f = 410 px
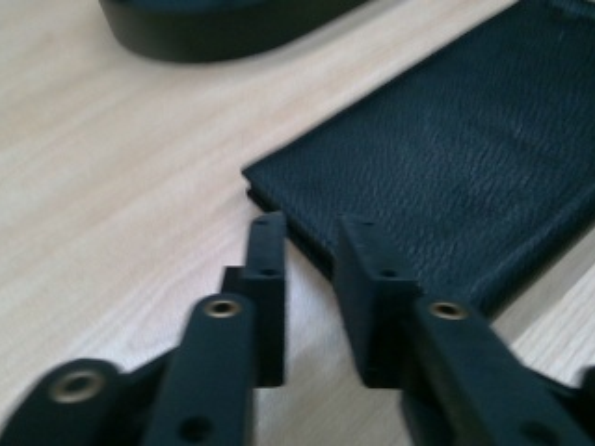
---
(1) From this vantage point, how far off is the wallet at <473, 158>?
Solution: I'd say 5.6 in.
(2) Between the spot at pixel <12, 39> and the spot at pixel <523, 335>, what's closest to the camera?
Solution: That's the spot at pixel <523, 335>.
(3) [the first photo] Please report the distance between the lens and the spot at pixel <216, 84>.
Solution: 8.1 in or so.
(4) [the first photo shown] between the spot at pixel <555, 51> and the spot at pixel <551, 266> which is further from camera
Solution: I'd go with the spot at pixel <555, 51>.
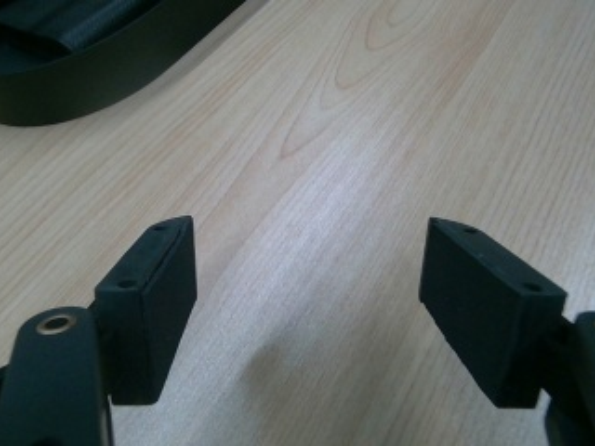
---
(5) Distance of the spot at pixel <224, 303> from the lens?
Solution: Roughly 5.2 in from the viewpoint.
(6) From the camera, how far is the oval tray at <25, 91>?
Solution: Maybe 7.2 in.
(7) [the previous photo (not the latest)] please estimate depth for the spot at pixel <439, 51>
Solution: Depth: 7.4 in.
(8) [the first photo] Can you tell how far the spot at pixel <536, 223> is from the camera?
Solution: Somewhere near 5.3 in.
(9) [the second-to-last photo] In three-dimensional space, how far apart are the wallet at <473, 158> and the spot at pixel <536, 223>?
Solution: About 1.1 in, straight-line.
